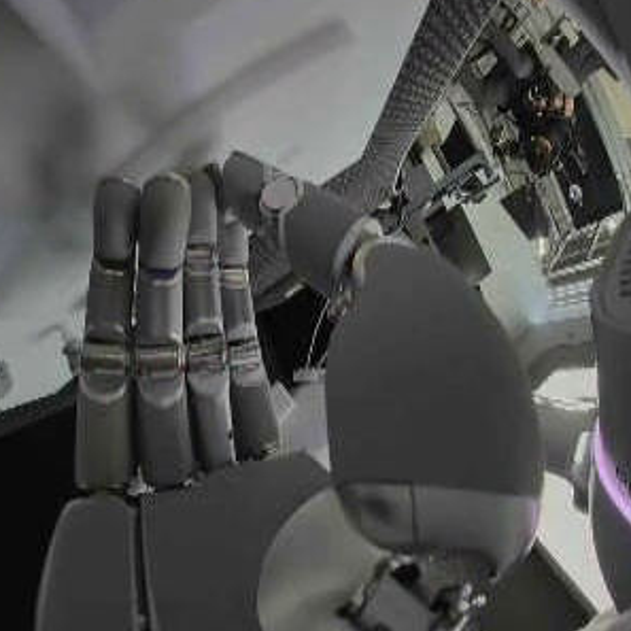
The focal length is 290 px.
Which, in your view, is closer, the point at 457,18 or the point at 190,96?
the point at 190,96

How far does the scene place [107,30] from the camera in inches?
1.58

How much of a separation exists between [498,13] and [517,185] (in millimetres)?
1435

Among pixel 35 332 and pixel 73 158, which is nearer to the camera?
pixel 73 158

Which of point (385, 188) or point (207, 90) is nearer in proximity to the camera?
point (207, 90)

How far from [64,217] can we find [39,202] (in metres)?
0.015

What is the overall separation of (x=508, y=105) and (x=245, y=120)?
2.591 m

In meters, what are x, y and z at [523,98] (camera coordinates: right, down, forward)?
(1.664, -1.294, 1.645)

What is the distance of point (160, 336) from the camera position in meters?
0.081

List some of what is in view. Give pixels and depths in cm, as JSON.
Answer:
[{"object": "board", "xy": [60, 79], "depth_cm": 4.0}]

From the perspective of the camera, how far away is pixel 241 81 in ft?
0.275

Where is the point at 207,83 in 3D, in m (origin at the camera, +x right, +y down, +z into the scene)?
(-0.034, -0.060, 0.075)

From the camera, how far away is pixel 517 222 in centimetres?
249.0

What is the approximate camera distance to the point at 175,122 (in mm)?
81

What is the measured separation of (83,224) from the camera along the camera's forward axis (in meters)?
0.087

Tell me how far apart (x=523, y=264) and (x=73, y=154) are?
381.6 centimetres

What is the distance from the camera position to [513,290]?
3056 millimetres

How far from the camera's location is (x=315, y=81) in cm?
10.9
